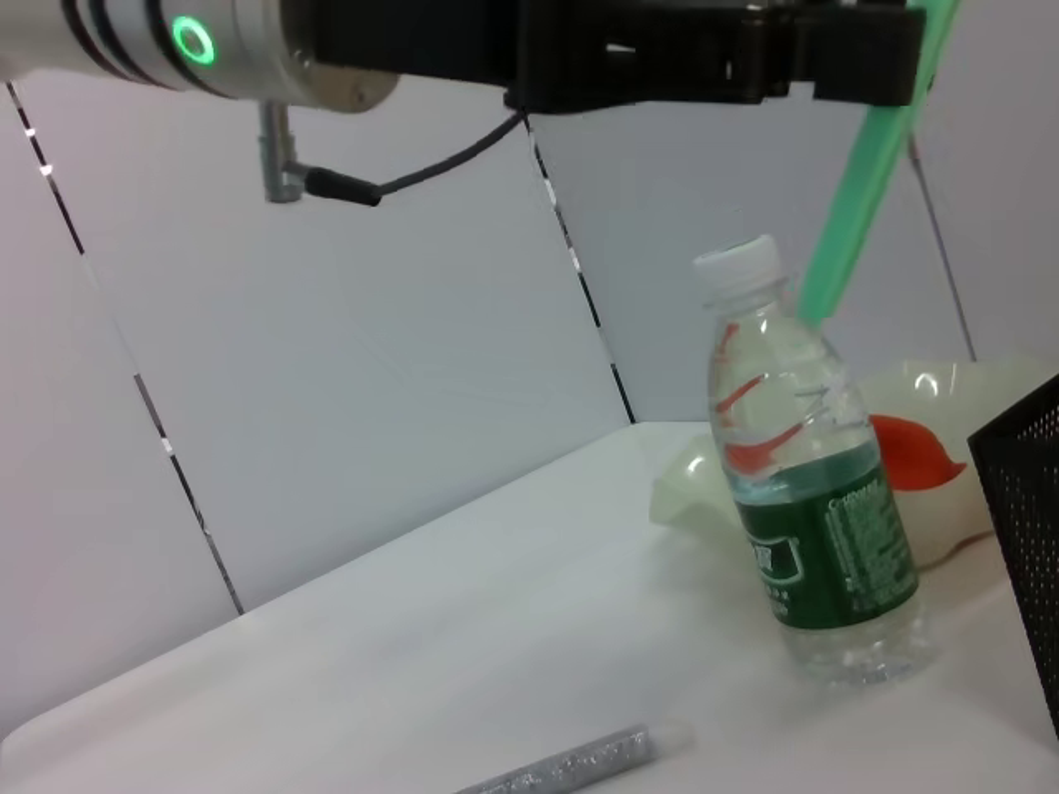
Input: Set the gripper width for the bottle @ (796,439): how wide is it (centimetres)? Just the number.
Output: 5.8
